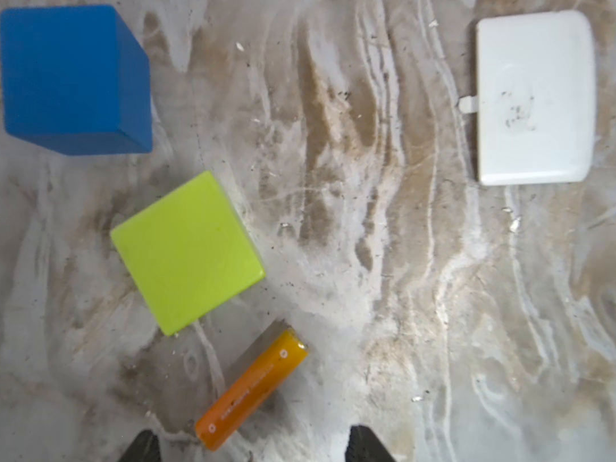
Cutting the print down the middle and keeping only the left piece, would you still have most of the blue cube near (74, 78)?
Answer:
Yes.
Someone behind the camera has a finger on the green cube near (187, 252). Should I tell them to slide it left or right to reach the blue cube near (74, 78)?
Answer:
Left.
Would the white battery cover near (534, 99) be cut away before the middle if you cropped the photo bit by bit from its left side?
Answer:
No.
